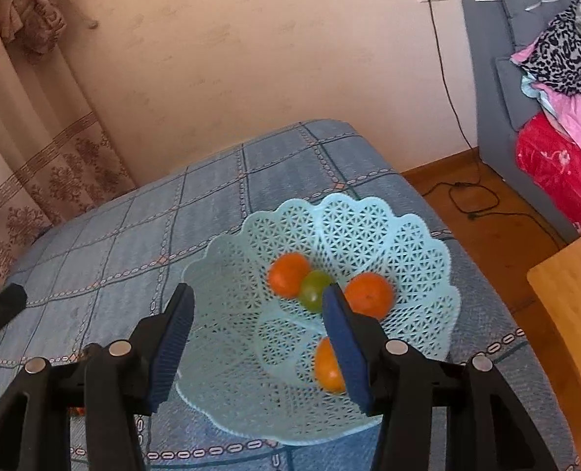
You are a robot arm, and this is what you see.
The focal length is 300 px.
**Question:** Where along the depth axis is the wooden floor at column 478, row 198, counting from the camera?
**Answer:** In camera coordinates, the wooden floor at column 478, row 198 has a depth of 121.7cm.

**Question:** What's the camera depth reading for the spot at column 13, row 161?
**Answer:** The camera's distance to the spot at column 13, row 161 comes out to 54.2cm.

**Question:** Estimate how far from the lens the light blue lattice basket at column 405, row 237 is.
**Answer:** The distance from the camera to the light blue lattice basket at column 405, row 237 is 23.0cm.

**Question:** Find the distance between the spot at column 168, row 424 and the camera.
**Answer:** The spot at column 168, row 424 has a depth from the camera of 20.7cm.

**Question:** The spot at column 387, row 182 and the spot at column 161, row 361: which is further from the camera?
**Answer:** Between the spot at column 387, row 182 and the spot at column 161, row 361, the more distant from the lens is the spot at column 387, row 182.

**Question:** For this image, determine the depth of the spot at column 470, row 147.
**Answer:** The spot at column 470, row 147 has a depth from the camera of 135.7cm.

